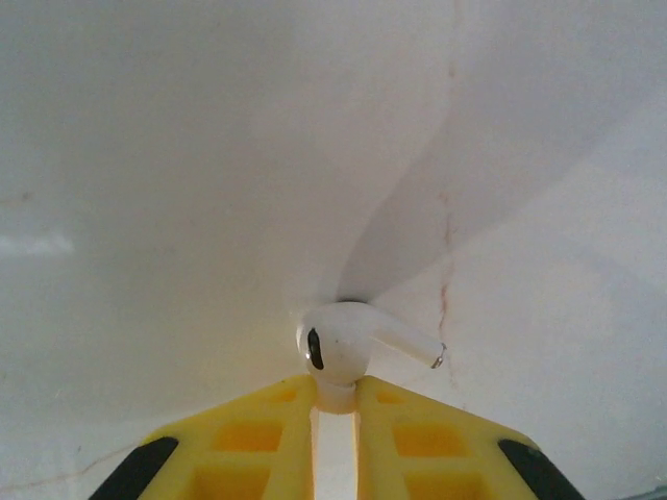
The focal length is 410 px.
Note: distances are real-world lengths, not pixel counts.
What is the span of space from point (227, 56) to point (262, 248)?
0.113 feet

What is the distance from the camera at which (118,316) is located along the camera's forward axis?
78 mm

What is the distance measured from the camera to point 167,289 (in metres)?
0.079

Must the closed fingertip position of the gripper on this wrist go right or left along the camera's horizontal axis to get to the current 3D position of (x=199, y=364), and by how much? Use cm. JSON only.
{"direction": "left", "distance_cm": 3.0}

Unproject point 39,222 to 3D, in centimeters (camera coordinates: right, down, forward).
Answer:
(-4.8, -0.4, 6.7)

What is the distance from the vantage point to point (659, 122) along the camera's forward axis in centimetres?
9.4

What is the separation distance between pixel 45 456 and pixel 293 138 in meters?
0.088

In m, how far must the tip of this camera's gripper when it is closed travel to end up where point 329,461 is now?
0.036

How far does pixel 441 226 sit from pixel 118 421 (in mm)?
83

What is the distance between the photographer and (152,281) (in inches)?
3.04

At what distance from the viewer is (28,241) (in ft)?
0.222

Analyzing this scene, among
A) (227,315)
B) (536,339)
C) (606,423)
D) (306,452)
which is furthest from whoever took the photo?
(606,423)

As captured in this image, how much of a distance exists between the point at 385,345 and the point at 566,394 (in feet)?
0.261

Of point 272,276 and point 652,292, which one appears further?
point 652,292

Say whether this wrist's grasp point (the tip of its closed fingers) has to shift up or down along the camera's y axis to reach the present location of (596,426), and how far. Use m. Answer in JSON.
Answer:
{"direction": "down", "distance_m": 0.033}

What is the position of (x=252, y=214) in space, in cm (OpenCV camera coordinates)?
(-1.4, -0.6, 7.7)

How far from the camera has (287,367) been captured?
0.096m

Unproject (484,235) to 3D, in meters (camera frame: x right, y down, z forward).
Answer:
(0.036, -0.003, 0.095)

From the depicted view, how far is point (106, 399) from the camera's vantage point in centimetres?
8.6

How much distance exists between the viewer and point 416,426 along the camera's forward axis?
0.070 m

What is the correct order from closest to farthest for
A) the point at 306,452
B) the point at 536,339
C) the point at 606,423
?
the point at 306,452 → the point at 536,339 → the point at 606,423

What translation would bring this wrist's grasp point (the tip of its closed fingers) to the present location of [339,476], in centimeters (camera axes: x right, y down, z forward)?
(0.1, 3.4, 2.8)

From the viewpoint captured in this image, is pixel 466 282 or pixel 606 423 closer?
pixel 466 282

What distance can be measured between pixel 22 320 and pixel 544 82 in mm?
109

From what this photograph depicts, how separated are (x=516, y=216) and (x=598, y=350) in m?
0.069

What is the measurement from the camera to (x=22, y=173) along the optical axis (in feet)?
0.207

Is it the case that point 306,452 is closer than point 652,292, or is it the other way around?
point 306,452
